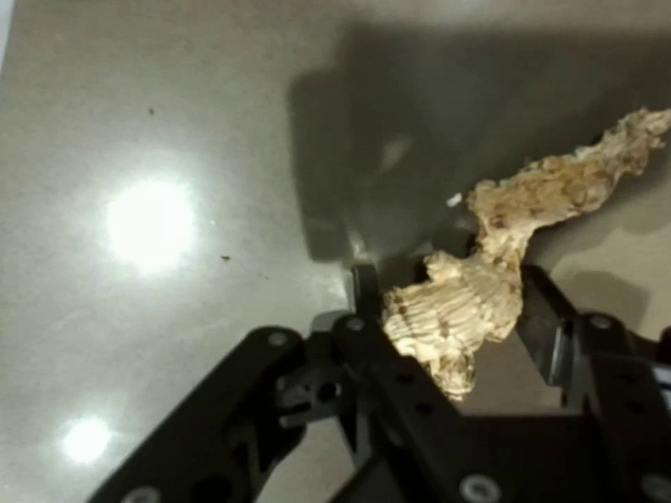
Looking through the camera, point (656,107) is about 15 centimeters away.
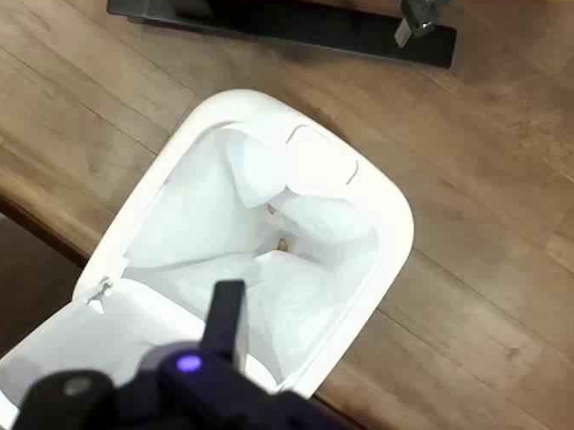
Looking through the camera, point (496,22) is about 131 centimeters away.
